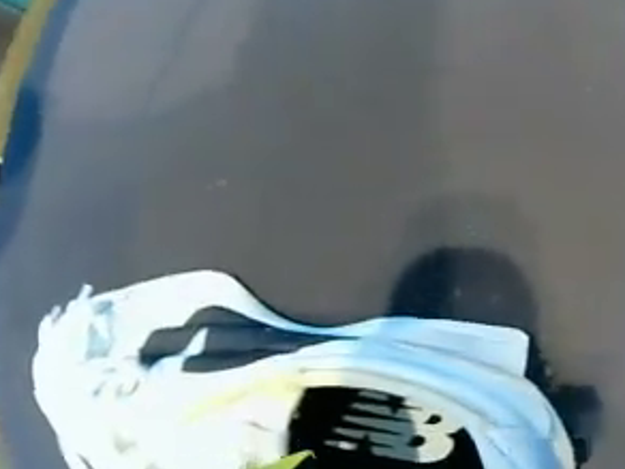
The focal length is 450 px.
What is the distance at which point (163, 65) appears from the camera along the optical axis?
0.280m

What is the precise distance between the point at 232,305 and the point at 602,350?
0.181 metres

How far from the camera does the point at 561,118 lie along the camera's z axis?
19.1 cm

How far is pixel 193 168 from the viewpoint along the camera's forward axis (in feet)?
0.852

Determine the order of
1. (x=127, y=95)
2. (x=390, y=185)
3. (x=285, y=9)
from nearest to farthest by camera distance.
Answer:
(x=390, y=185) → (x=285, y=9) → (x=127, y=95)

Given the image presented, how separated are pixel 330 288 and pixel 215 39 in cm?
17.4

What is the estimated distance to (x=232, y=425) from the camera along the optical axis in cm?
13.5

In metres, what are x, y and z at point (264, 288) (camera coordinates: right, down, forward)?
(-0.026, 0.027, 0.236)

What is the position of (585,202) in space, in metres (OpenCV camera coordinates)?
(0.126, -0.018, 0.184)

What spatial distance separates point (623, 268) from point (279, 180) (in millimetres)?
180

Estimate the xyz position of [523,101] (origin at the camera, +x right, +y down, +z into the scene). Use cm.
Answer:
(9.9, -6.9, 19.9)

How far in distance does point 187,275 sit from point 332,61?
0.445 ft

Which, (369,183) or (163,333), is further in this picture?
(369,183)

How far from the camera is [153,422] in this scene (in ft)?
0.489

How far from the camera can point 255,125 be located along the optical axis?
0.248 metres

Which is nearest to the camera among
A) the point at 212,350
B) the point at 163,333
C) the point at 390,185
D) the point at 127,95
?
the point at 212,350

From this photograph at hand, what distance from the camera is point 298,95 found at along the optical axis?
241 millimetres

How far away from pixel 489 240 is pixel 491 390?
0.093m

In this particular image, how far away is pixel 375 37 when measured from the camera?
0.230 metres

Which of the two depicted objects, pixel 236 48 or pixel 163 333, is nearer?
pixel 163 333

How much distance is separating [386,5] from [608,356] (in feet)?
0.729

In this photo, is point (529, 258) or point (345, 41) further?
point (345, 41)

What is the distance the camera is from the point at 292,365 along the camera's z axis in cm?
13.6
